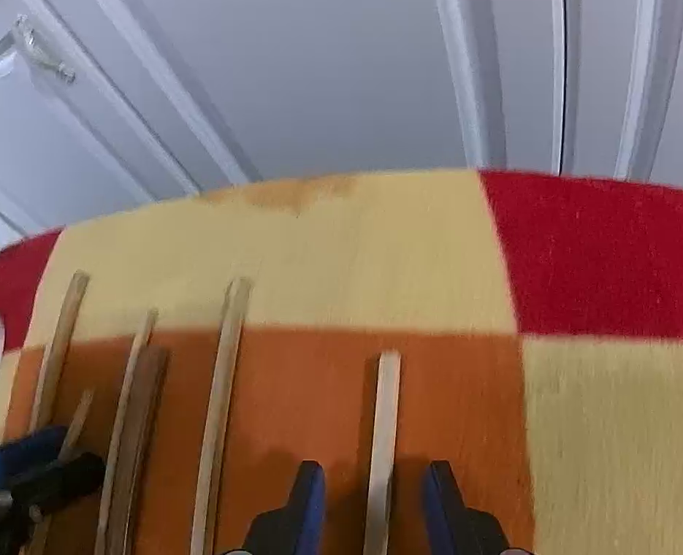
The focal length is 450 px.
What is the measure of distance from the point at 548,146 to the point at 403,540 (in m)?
0.42

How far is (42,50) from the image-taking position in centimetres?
36.2

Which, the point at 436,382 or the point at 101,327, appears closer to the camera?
the point at 436,382

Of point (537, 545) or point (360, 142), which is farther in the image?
point (360, 142)

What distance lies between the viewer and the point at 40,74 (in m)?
0.40

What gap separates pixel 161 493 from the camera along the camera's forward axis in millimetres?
142

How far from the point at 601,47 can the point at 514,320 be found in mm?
320

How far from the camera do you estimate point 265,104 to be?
442 millimetres

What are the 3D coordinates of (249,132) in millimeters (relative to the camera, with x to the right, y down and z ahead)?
(-102, -165, 481)

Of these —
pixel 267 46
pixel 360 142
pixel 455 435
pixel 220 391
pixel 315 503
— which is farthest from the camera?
pixel 360 142

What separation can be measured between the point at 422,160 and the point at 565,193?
340 mm

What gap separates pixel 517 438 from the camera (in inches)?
4.52

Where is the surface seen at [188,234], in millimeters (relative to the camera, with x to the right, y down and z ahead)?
(-72, -23, 207)

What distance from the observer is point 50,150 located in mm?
518

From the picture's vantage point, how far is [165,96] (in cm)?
43.9

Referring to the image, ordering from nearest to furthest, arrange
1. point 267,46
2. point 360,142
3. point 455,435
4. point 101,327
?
point 455,435, point 101,327, point 267,46, point 360,142

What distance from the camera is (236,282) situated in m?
0.18

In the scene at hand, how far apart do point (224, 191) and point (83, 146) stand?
1.434ft

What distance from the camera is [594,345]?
0.12 metres

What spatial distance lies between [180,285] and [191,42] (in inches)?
12.06

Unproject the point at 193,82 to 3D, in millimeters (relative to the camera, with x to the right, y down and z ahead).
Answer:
(-152, -208, 421)

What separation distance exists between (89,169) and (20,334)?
405 millimetres

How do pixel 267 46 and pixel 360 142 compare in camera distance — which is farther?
pixel 360 142
